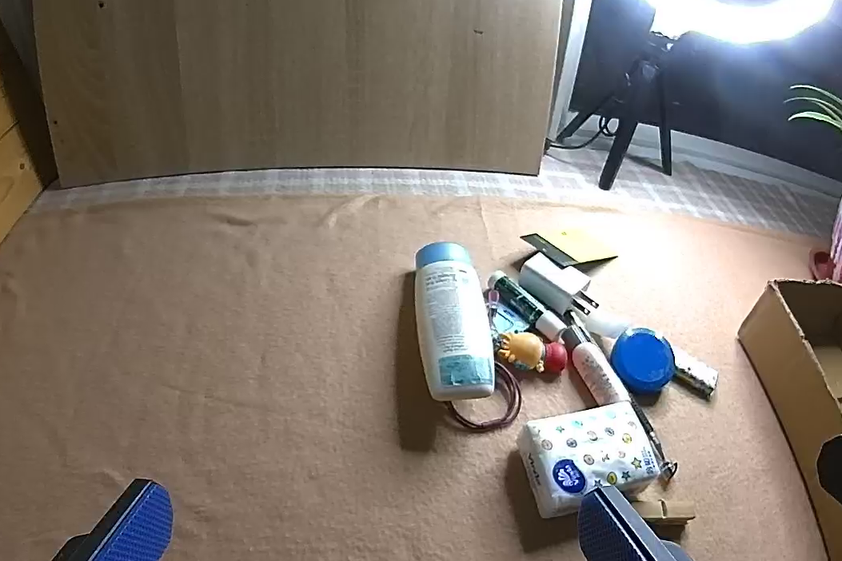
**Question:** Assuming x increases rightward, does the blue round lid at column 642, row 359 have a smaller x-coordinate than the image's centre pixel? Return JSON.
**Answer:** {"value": "no"}

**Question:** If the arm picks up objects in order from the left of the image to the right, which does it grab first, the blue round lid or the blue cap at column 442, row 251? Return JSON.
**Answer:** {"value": "the blue cap"}

